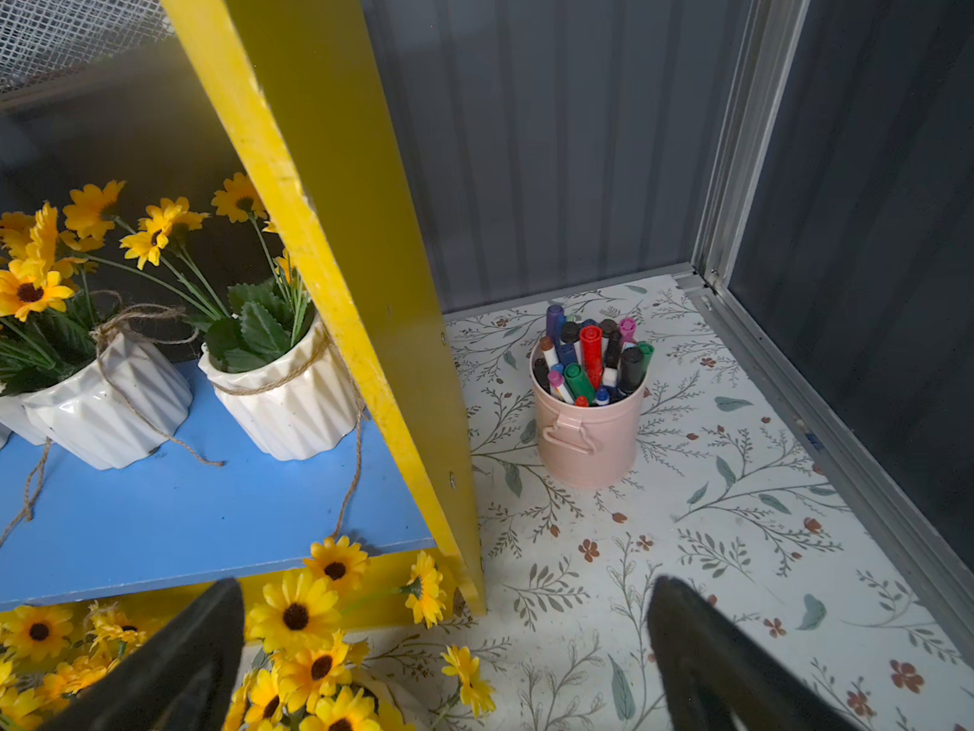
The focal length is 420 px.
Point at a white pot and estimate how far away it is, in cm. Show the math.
Location: (80, 412)
Edge pixels: (86, 366), (143, 457)
Span in pixels = sqrt((143 - 86)^2 + (457 - 366)^2) = 107 px
True span: about 8.0 cm
Depth = focal length * true span / span in pixels = 420 * 8.0 / 107 = 31.4 cm
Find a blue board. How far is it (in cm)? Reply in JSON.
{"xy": [162, 523], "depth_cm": 29.5}
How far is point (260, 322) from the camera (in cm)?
26.6
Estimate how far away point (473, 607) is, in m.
0.328
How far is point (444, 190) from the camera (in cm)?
52.7
